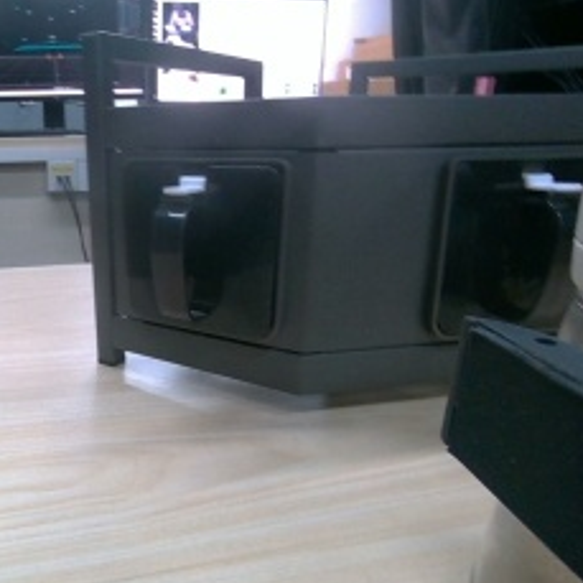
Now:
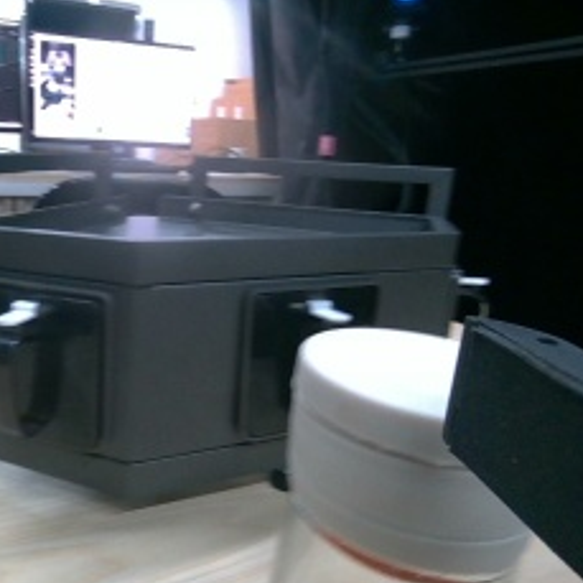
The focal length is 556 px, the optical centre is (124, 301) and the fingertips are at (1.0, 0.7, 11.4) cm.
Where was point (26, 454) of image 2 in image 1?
[186, 351]
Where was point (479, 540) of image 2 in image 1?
out of view
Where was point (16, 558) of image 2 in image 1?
[182, 444]
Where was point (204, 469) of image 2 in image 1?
[388, 369]
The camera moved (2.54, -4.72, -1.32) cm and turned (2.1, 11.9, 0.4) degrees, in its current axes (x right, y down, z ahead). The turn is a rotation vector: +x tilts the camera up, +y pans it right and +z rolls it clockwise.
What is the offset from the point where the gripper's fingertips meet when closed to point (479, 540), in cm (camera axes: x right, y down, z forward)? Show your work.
In image 1: out of view, so can't triangulate
Depth: about 12.3 cm
Right of the camera: about 8.0 cm
Down from the camera: about 5.4 cm
Offset = (right, down, depth) - fingertips = (8.0, 5.4, 12.3) - (1.0, 0.7, 11.4) = (7.0, 4.7, 0.9) cm
Would the fingertips close on that exact spot? no
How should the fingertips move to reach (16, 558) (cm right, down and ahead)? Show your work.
In image 1: (182, 444)
Lens distortion: small
Without the rotation = (182, 444) rotated by (-2.1, -11.9, -0.4) degrees = (67, 466)
Disparity in y = 466 - 558 = -92 px
Pixels from centre = 466 - 301 = 165 px
Depth = (focal length * move down - pixels from centre * move ahead) / disparity = (556 * (-4.72) - 165 * (-1.32)) / (-92) = (-2624.32 - (-217.8)) / (-92) = -2406.52 / (-92) = 26.2 cm
Right of the camera = (x - centre x) * depth / focal length = (16 - 124) * 26.2 / 556 = -5.1 cm
Down from the camera = (y - centre y) * depth / focal length = (558 - 301) * 26.2 / 556 = 12.1 cm
Offset = (right, down, depth) - fingertips = (-5.1, 12.1, 26.2) - (1.0, 0.7, 11.4) = (-6.1, 11.4, 14.8) cm
Would the fingertips close on that exact spot? no
